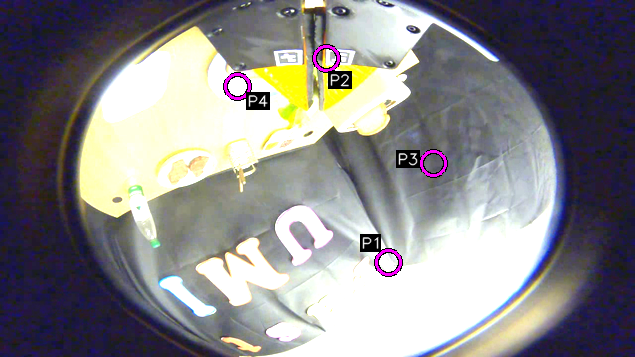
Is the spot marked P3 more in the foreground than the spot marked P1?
yes
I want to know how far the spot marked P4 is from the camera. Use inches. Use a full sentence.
Along the camera's viewing axis, the spot marked P4 is 10.1 inches out.
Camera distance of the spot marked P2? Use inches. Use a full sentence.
The spot marked P2 is at a depth of 2.4 inches.
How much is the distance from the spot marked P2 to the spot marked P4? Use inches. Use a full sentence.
The segment joining the spot marked P2 and the spot marked P4 has a length of 11.1 inches.
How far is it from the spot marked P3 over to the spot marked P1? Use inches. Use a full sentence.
The distance separating the spot marked P3 and the spot marked P1 is roughly 41.7 inches.
